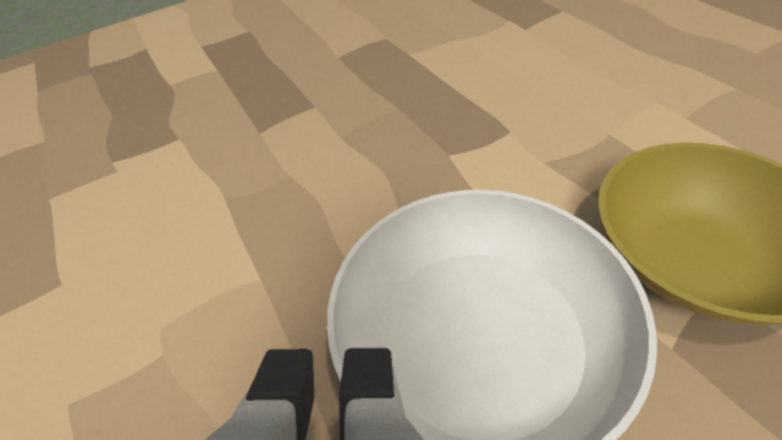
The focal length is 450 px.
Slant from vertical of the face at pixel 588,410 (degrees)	47 degrees
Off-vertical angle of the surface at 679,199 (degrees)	54 degrees
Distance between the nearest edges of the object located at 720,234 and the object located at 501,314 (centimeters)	0.5cm
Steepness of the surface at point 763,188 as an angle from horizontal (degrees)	59 degrees
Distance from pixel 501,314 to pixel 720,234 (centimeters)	12.2cm
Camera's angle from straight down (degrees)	41 degrees
